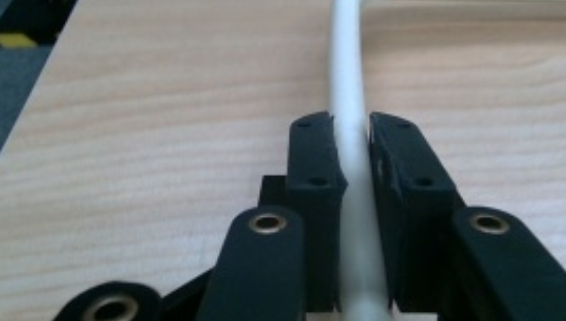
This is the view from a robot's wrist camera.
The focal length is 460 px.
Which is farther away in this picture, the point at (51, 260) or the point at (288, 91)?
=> the point at (288, 91)
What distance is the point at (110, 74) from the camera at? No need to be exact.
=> 7 inches
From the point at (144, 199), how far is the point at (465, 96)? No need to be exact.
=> 4 inches
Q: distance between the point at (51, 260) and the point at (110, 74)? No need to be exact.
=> 3 inches
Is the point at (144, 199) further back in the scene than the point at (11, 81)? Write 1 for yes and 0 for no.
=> 0
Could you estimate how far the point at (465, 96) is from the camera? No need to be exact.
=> 6 inches
